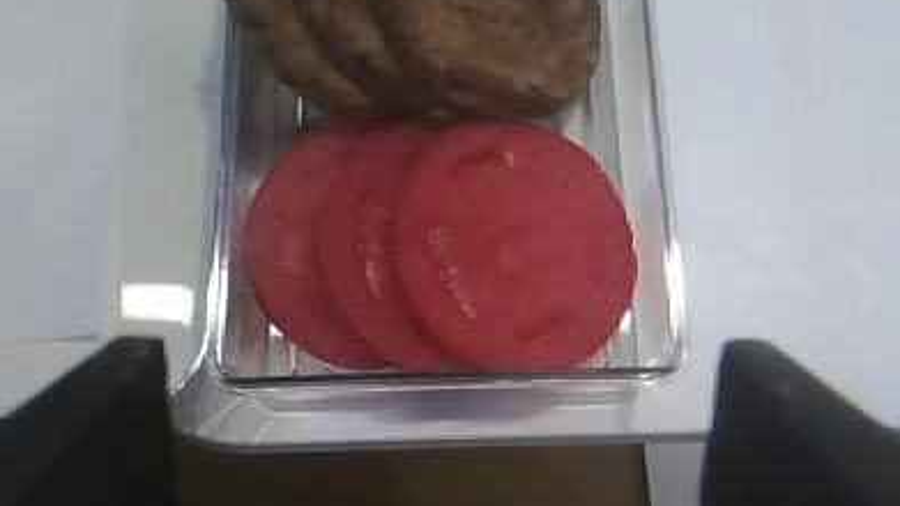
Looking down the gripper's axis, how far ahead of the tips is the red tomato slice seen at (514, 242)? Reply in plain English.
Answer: Along where the gripper points, the separation between its tips and the red tomato slice seen at (514, 242) is 212 mm.
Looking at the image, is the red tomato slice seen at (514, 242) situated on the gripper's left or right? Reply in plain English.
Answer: To reach the red tomato slice seen at (514, 242), the hand has to go right.
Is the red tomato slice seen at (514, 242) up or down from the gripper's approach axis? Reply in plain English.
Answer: To aim directly at the red tomato slice seen at (514, 242), the end effector must shift, in its own frame, down.
